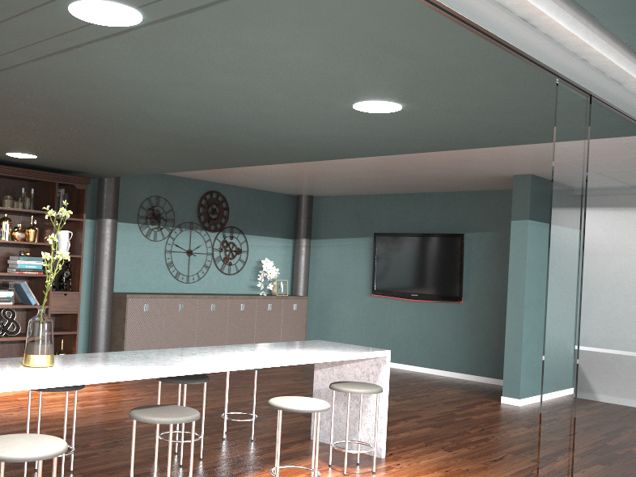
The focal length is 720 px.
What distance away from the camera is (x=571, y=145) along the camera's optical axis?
2.54 m

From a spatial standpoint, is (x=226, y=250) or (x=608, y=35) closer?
(x=608, y=35)

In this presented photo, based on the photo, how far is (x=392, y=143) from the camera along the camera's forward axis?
4.65 metres

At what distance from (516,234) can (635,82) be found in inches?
172

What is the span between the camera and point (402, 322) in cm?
909

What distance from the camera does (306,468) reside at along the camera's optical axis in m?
3.78

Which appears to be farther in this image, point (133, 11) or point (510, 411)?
point (510, 411)

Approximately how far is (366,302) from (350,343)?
0.60 meters

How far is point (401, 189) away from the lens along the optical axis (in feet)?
28.9

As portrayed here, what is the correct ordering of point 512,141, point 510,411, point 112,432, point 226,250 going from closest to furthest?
1. point 512,141
2. point 112,432
3. point 510,411
4. point 226,250

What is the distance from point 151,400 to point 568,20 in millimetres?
4834

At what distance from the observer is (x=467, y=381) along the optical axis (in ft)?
27.4

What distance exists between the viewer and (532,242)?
278 inches

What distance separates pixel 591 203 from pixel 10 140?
4.21 m

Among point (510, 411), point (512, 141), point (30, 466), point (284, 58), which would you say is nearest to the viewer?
point (284, 58)

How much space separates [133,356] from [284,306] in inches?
230

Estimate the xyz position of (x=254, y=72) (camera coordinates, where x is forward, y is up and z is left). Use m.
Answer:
(3.10, 0.71, 0.27)

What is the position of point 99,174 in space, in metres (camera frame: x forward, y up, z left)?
(7.12, 0.65, 2.19)

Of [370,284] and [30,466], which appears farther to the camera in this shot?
[370,284]

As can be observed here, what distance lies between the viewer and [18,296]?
22.8 feet

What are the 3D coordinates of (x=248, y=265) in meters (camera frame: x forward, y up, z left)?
(9.48, -0.36, 0.92)

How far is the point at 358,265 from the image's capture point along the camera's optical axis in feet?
31.5

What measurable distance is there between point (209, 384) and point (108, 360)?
3699 mm
